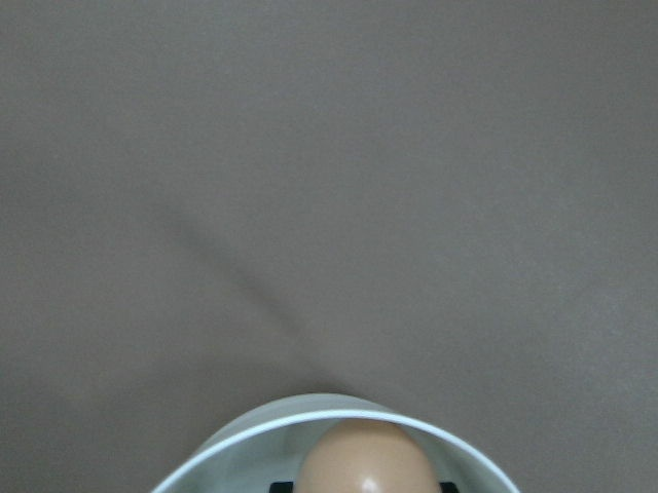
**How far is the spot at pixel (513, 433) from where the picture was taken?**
Estimated at 6.7 in.

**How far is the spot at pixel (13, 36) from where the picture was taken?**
Estimated at 5.6 in.

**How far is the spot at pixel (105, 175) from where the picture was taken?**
Estimated at 5.8 in.

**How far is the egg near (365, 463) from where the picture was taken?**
Estimated at 5.2 in.

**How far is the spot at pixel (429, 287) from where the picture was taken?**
Estimated at 6.4 in.

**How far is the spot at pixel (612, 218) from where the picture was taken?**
Estimated at 6.8 in.

